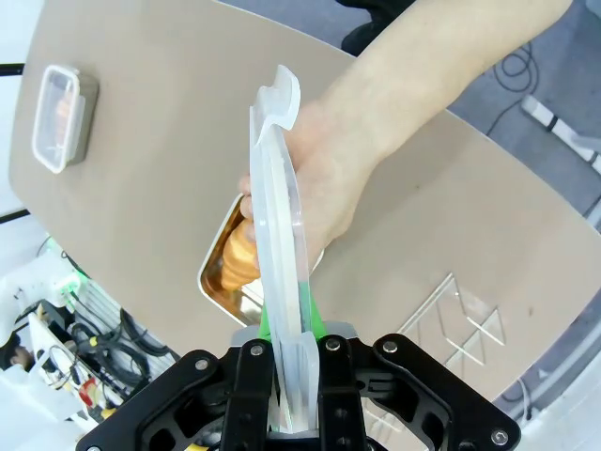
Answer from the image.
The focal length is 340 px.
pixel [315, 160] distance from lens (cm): 21.3
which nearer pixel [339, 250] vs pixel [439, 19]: pixel [439, 19]
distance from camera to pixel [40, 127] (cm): 51.5
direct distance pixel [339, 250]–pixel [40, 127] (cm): 61.5
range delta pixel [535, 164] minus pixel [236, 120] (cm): 61.5
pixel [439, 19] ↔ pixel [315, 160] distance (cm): 12.5
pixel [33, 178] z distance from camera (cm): 64.7
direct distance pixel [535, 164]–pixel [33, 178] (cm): 159.3
